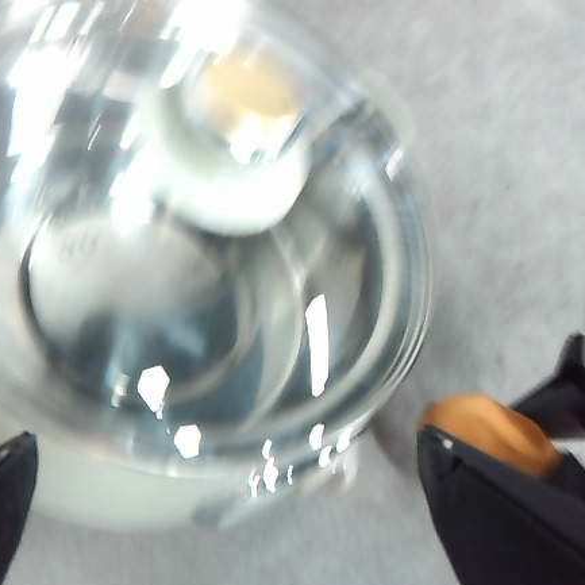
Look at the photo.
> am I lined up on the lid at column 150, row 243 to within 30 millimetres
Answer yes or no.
No.
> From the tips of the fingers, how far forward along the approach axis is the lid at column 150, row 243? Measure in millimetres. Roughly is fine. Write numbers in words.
Two hundred seventy millimetres.
